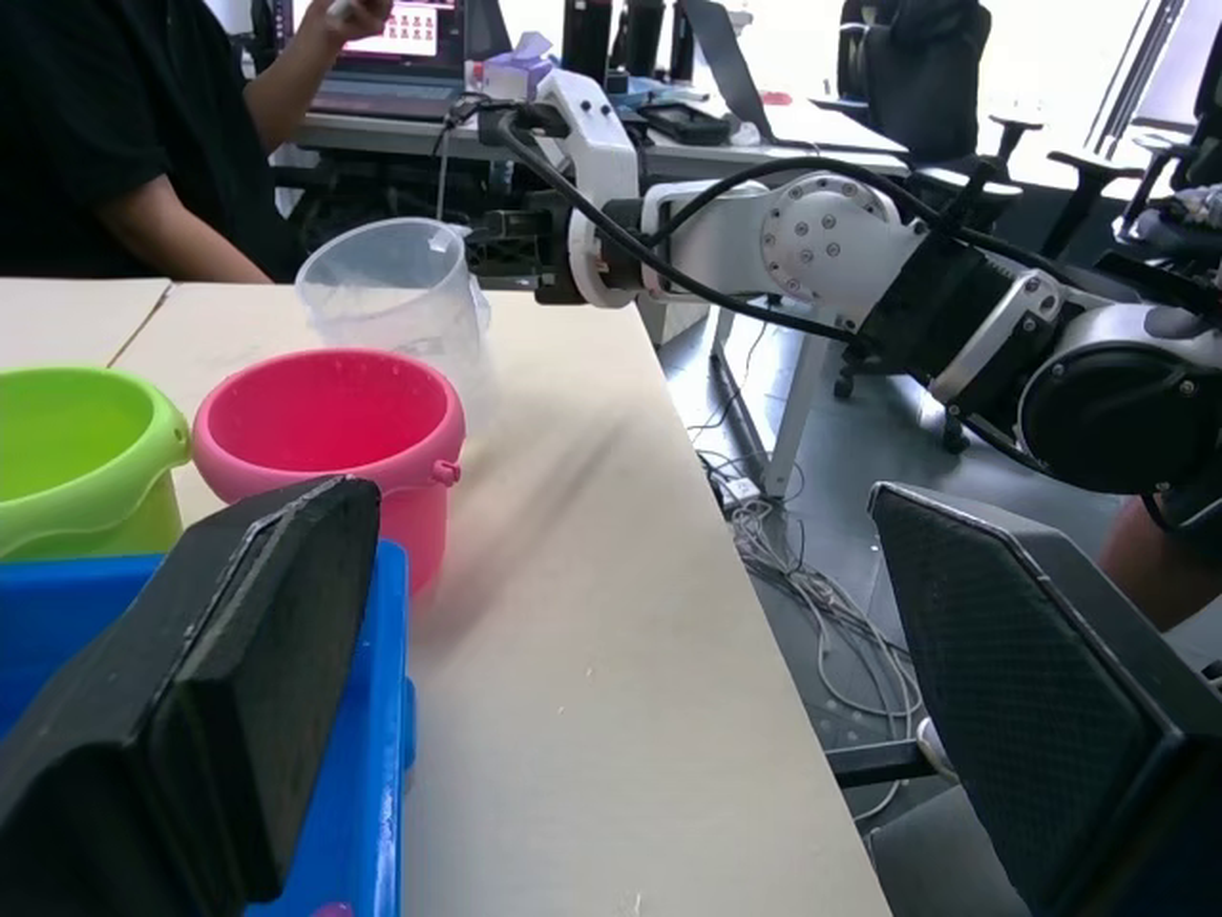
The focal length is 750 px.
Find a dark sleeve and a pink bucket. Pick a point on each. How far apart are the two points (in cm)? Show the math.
Dark sleeve: pixel (121, 157), depth ≈ 81.9 cm
Pink bucket: pixel (375, 415), depth ≈ 37.4 cm
Difference across the image ≈ 52.7 cm
Depth difference = 81.9 − 37.4 = 44.5 cm
Total distance = √(difference across the image² + depth difference²) = √(52.7² + 44.5²) = 69.0 cm
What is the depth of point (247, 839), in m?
0.062
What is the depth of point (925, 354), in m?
0.328
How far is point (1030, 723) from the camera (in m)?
0.066
